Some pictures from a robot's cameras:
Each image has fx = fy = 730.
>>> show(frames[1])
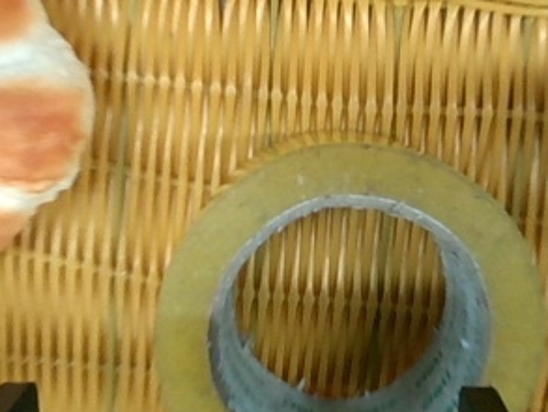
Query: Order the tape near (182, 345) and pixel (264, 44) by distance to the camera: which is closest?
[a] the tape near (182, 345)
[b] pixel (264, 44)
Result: a
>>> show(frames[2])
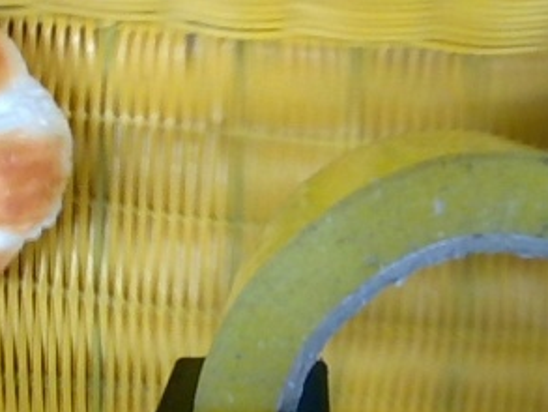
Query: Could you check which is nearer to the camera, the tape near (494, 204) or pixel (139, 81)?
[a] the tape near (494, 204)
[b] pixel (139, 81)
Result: a
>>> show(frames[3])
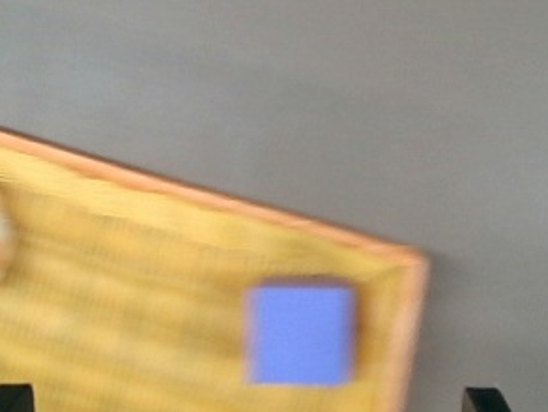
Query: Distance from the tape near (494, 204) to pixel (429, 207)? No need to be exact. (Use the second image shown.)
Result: 1 cm
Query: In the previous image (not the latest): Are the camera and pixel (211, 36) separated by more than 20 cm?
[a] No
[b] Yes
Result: b
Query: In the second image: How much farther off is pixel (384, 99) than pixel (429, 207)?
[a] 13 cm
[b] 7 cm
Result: a
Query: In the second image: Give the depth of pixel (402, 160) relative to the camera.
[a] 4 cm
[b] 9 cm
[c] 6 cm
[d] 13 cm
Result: d
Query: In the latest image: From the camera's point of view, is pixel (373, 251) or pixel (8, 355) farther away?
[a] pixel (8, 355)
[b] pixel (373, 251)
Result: a
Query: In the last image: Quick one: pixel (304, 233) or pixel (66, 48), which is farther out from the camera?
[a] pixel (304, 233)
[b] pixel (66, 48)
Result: b
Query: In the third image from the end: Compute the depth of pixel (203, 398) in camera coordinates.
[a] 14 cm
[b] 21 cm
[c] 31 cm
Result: b
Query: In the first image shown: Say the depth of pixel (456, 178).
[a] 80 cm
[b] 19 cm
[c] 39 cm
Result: b
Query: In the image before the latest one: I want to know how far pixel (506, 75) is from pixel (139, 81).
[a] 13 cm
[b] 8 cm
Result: a
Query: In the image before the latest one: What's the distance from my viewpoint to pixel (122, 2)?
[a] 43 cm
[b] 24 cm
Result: b
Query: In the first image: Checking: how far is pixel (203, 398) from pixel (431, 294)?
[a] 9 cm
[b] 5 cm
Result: a
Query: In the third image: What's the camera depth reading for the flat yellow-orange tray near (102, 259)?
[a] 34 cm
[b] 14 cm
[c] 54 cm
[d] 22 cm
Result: c
